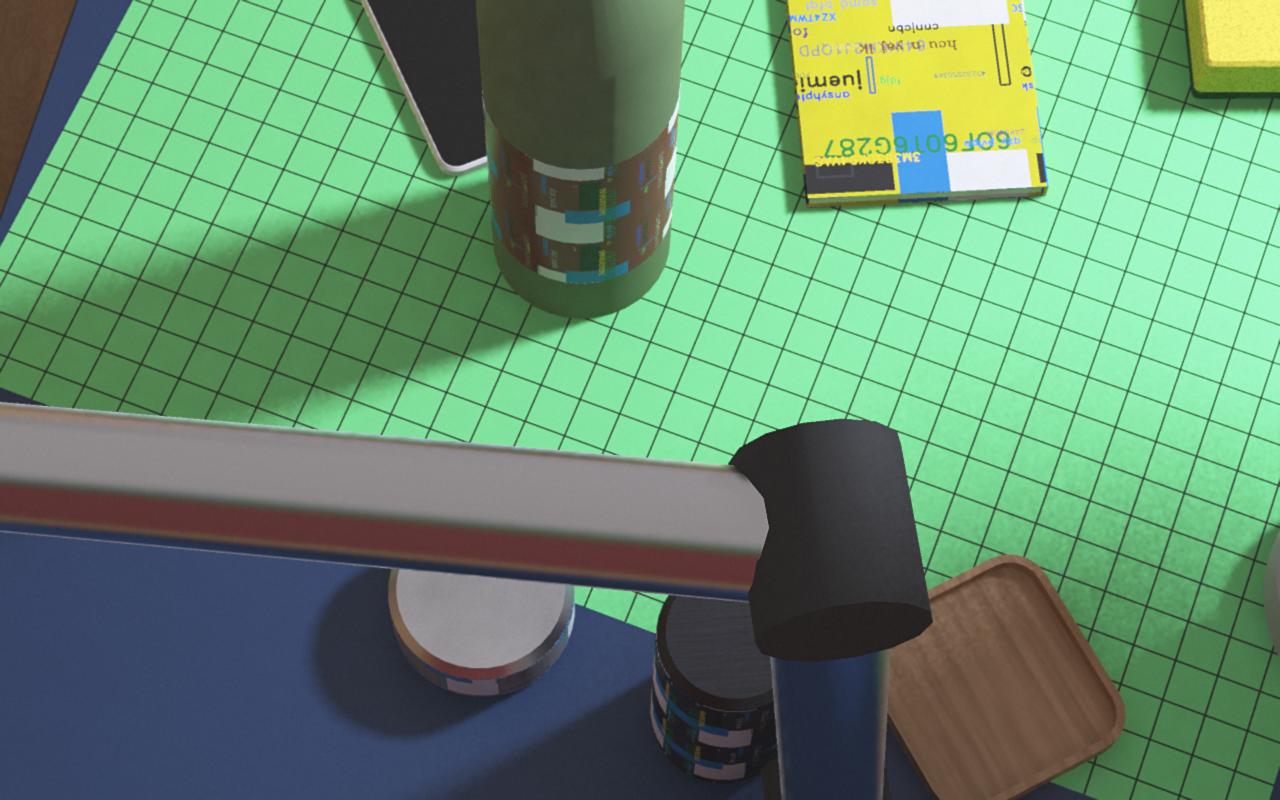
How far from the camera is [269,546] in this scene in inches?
33.10

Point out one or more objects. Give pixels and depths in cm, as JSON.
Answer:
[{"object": "can", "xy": [712, 690], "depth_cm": 114.5}]

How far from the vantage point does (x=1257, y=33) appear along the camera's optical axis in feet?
4.509

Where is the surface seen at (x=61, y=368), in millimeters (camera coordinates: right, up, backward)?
(-279, 15, -1330)

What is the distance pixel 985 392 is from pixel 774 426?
104 mm

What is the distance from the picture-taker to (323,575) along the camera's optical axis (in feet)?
4.237

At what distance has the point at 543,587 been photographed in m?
1.254

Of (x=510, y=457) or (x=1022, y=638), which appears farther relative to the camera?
(x=1022, y=638)

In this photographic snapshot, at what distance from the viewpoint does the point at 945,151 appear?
4.505 feet

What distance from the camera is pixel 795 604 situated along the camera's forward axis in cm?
79.3

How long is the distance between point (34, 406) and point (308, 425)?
1.504 ft

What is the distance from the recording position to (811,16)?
1.402 meters

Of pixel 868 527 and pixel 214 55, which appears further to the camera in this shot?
pixel 214 55

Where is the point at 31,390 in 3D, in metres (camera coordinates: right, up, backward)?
(-0.293, 0.005, -1.326)

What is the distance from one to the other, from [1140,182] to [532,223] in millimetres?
323

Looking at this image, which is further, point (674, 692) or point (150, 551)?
point (150, 551)

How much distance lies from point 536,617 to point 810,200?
0.266m

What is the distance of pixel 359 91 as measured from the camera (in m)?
1.393
